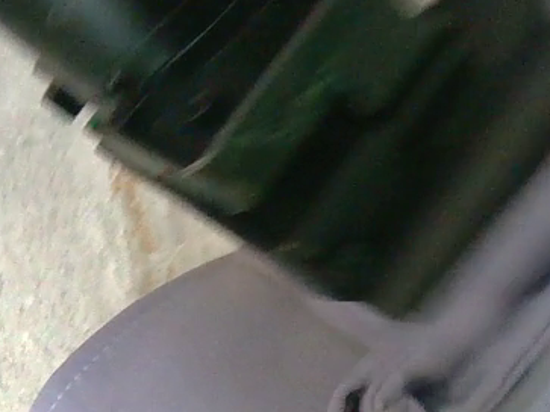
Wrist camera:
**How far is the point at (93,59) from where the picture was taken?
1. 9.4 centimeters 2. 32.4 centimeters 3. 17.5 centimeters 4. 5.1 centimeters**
1

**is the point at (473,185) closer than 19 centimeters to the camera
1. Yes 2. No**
1

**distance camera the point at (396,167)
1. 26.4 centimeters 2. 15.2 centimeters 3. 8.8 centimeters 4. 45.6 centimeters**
3

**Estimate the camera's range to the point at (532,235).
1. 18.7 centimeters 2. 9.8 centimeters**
2

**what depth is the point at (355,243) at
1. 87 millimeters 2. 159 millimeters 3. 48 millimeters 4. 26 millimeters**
1

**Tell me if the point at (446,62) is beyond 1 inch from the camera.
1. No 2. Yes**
2

